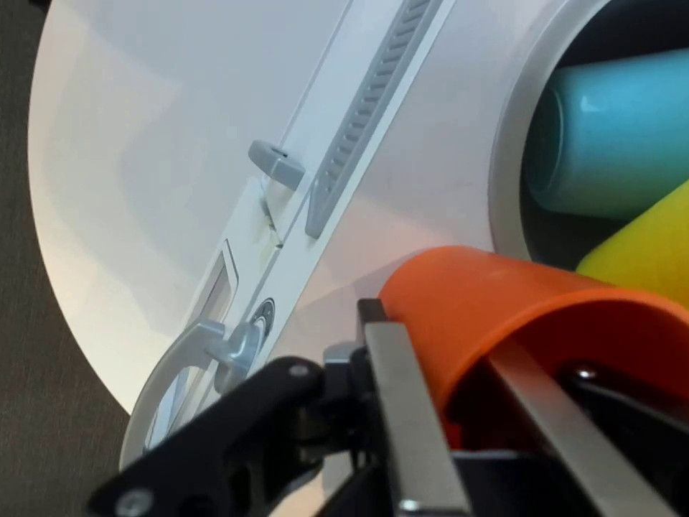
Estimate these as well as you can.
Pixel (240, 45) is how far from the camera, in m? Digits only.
0.544
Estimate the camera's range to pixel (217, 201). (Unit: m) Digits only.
0.585
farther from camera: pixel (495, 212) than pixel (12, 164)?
No
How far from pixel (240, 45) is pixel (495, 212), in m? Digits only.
0.439
